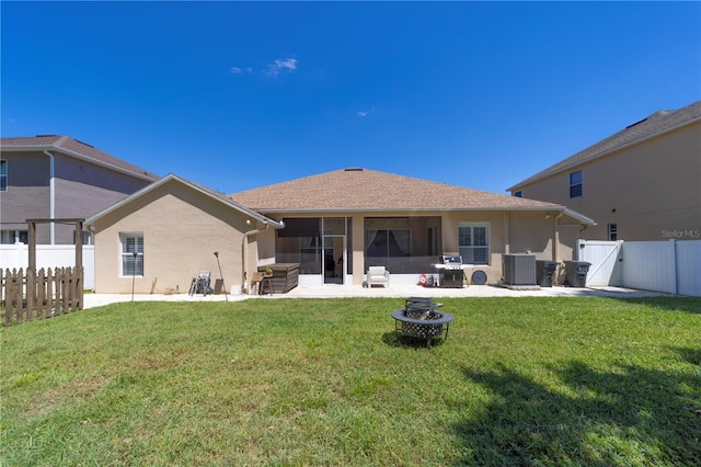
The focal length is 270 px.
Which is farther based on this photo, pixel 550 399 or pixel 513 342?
pixel 513 342

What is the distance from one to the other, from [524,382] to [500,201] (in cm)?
976

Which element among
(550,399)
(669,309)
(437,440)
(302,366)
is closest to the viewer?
(437,440)

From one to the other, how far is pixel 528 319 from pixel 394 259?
586 cm

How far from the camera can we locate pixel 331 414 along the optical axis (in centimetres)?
271

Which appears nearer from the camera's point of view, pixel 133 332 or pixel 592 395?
pixel 592 395

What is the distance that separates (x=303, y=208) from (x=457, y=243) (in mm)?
6456

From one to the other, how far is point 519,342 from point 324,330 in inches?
136

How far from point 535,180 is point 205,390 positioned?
22582mm

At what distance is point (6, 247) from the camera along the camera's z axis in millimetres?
9625

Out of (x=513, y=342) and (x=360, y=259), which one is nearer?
(x=513, y=342)

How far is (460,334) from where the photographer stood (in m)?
5.05

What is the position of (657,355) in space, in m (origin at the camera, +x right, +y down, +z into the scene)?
(4.54, 1.80, 4.04)

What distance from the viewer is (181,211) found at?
392 inches

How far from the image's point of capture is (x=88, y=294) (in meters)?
9.67

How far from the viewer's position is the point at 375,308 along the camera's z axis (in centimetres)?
714

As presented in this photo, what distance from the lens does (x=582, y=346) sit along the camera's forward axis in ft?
14.5

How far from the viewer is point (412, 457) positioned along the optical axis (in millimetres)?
2145

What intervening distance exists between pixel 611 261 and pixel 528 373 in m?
10.9

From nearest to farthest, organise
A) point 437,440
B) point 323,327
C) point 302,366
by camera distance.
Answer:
point 437,440, point 302,366, point 323,327

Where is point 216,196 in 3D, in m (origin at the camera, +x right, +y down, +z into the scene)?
(-4.74, -1.30, 9.67)

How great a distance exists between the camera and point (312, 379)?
11.3 feet

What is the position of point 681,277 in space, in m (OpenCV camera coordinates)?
(10.59, 1.42, 8.75)
